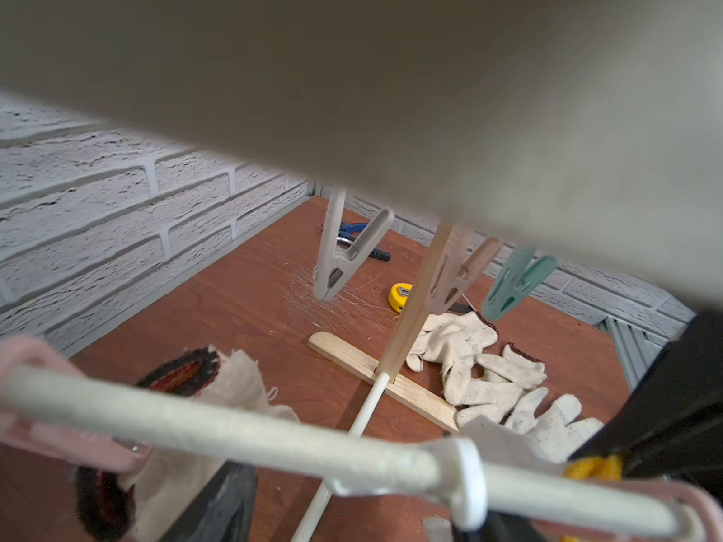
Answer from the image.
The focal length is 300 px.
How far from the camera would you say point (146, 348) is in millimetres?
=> 359 mm.
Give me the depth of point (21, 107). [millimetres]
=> 250 mm.
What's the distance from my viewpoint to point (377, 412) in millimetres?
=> 374 mm.
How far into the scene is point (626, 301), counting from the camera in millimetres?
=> 636 mm.
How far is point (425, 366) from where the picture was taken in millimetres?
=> 445 mm.
